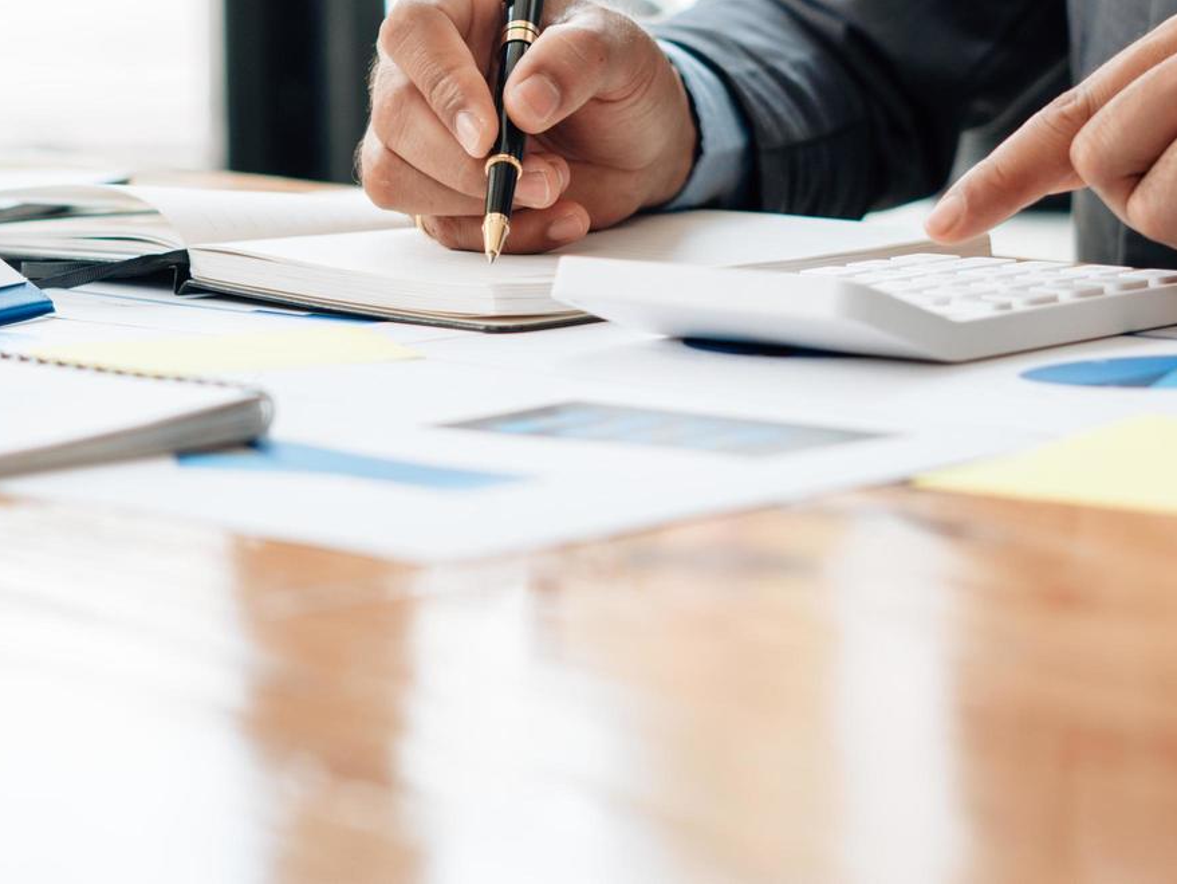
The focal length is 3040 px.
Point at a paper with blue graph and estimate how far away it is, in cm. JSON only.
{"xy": [475, 427], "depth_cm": 69.3}
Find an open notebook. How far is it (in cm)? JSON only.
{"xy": [400, 258], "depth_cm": 90.1}
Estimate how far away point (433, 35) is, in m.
0.942
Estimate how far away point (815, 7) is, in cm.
117.5
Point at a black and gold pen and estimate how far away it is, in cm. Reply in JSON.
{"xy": [508, 55], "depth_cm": 95.1}
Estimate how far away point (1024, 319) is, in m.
0.776
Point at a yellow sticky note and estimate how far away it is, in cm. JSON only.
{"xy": [236, 353], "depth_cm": 79.4}
